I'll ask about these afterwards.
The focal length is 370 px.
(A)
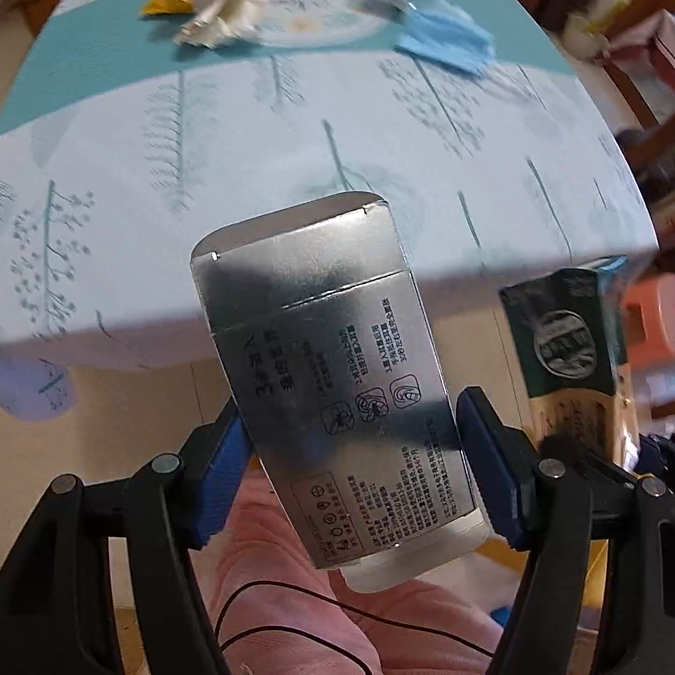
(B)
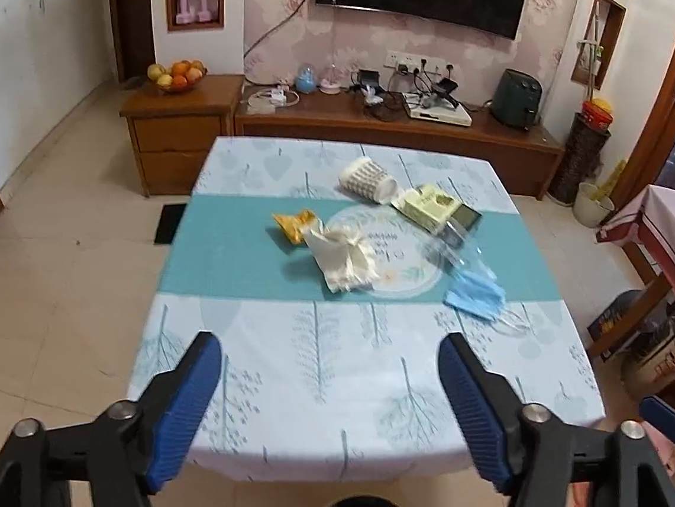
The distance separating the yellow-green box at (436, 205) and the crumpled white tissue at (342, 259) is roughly 23.5 centimetres.
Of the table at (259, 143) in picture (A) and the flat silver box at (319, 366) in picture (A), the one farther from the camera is the table.
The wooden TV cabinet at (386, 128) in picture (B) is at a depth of 160.2 centimetres.
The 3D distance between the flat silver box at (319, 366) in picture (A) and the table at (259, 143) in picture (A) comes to 19.5 centimetres.
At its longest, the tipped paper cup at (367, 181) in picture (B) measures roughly 10.5 centimetres.
